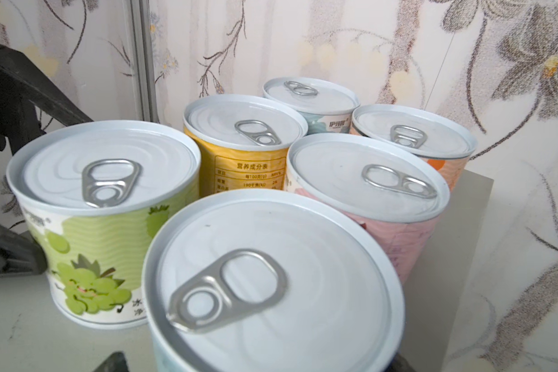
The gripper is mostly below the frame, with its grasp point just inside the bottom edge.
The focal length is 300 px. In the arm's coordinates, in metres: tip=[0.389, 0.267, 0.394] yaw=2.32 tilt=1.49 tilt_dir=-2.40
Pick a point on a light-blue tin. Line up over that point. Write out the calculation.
Light-blue tin: at (274, 297)
Spot straight below the gripper: (247, 370)
Error right in the picture ~ 0.005 m
Error up in the picture ~ 0.004 m
Picture right, in the arm's axes = (cos(yaw), sin(yaw)) = (cos(2.32), sin(2.32)) = (-0.681, 0.732)
Picture up, in the arm's axes = (-sin(yaw), cos(yaw)) = (-0.732, -0.681)
Move = error right * picture right + error up * picture up = 0.005 * (-0.681, 0.732) + 0.004 * (-0.732, -0.681) = (-0.006, 0.001) m
New position = tip + move = (0.389, 0.267) + (-0.006, 0.001) = (0.383, 0.268) m
Length of the move = sqrt((-0.006)**2 + 0.001**2) = 0.006 m
Lined up to begin with (within 0.02 m)? 0.006 < 0.02, so yes
